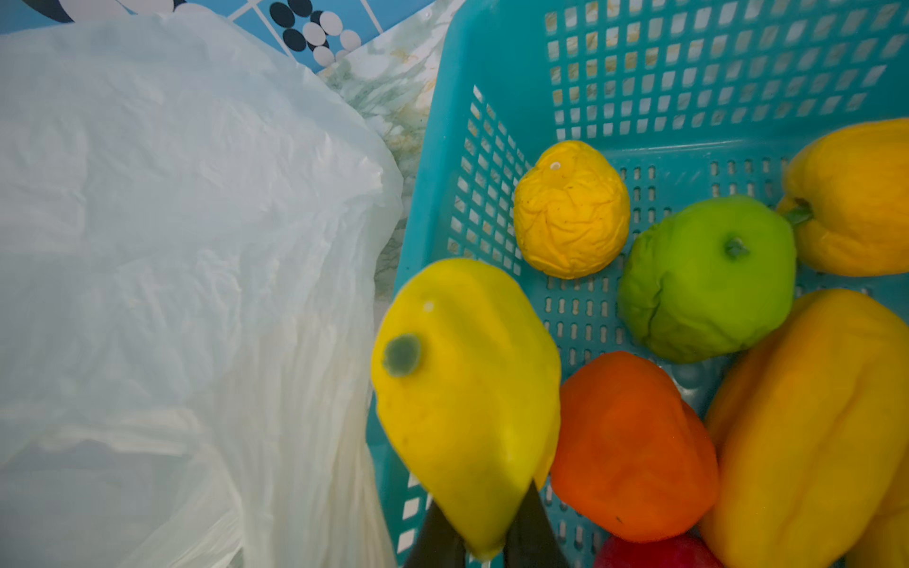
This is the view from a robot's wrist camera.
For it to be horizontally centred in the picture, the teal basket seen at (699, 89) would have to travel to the left.
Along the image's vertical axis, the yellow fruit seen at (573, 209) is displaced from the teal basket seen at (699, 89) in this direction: down.
